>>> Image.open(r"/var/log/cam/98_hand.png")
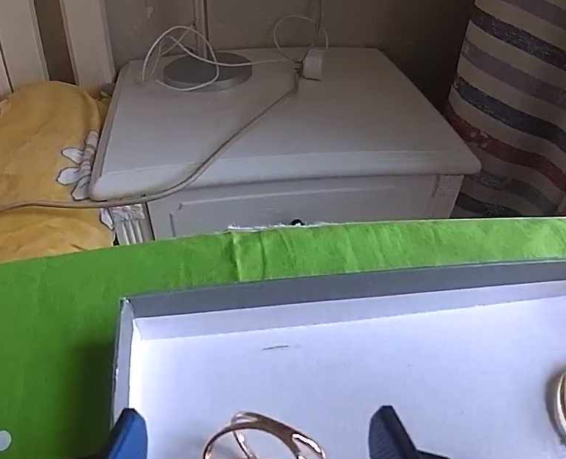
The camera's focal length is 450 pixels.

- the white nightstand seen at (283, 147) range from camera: 23 inches
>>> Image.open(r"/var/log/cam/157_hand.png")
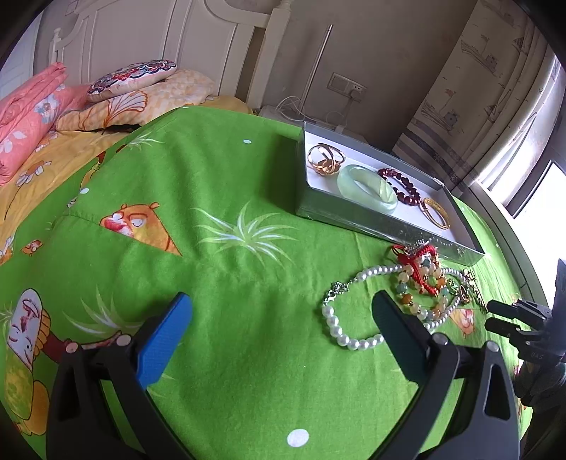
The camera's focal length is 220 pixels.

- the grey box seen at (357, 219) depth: 7 inches
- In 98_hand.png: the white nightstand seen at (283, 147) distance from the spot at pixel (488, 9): 16 inches
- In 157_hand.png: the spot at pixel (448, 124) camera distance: 22 inches
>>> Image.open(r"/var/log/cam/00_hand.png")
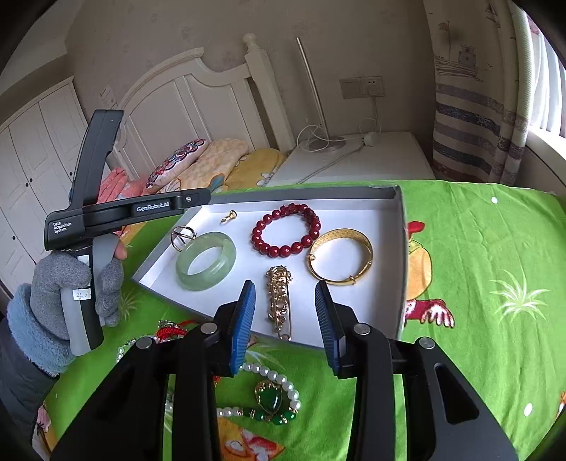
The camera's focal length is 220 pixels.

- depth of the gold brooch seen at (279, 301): 7 inches
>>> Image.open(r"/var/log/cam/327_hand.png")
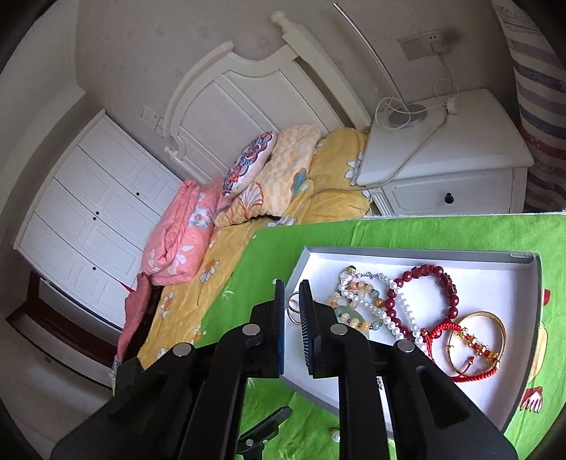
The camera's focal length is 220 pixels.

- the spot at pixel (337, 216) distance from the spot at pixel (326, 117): 19 inches
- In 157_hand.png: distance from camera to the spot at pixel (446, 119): 22 inches
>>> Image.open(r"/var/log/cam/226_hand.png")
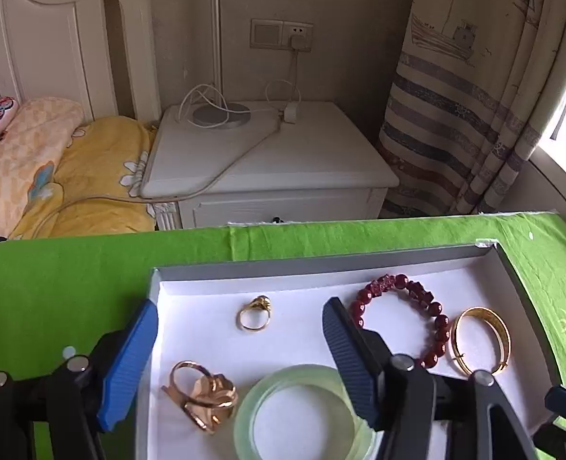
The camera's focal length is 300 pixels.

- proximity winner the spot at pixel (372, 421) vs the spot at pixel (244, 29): the spot at pixel (372, 421)
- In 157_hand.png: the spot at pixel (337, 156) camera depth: 12 inches
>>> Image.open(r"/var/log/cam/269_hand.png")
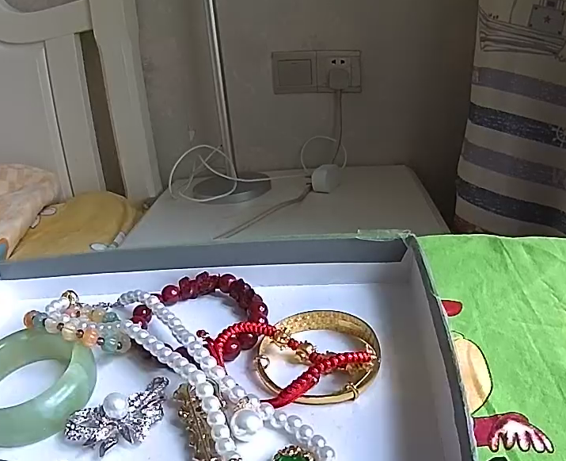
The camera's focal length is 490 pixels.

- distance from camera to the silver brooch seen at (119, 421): 7 inches
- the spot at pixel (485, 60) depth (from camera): 26 inches
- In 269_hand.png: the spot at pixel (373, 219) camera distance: 29 inches
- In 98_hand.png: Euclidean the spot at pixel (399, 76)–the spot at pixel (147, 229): 21 inches
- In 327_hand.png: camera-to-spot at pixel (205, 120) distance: 44 inches
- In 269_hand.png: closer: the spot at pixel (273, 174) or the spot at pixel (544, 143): the spot at pixel (544, 143)
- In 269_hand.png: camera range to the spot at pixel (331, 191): 34 inches
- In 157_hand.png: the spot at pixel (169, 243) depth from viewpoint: 5 inches
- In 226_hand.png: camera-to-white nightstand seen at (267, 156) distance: 24 inches
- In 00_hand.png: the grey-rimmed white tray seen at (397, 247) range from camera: 7 inches
